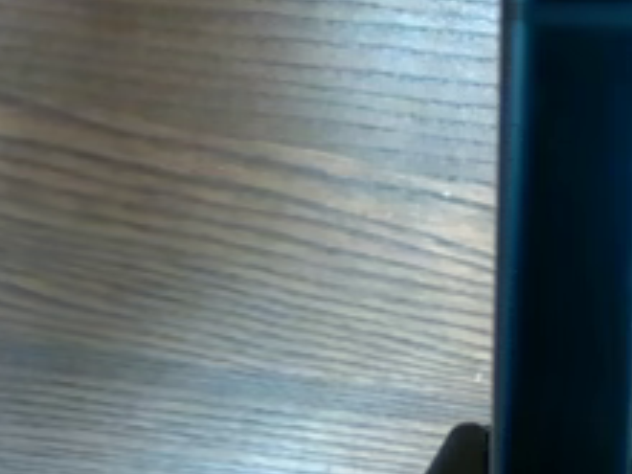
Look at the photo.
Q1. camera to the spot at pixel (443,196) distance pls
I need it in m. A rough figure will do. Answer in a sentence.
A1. Along the camera's viewing axis, the spot at pixel (443,196) is 0.30 metres out.

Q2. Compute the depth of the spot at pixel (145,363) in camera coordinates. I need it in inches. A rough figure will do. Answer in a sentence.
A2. In this image, the depth of the spot at pixel (145,363) is roughly 12 inches.

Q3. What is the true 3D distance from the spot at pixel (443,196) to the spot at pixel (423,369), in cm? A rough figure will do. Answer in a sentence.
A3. The distance separating the spot at pixel (443,196) and the spot at pixel (423,369) is roughly 6 centimetres.

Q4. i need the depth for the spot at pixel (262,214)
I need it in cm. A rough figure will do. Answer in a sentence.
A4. The range from the camera to the spot at pixel (262,214) is 30 centimetres.

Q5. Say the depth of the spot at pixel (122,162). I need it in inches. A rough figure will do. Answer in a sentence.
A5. The spot at pixel (122,162) appears at a camera distance of 12 inches.

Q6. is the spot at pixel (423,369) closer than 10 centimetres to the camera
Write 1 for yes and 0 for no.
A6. 0

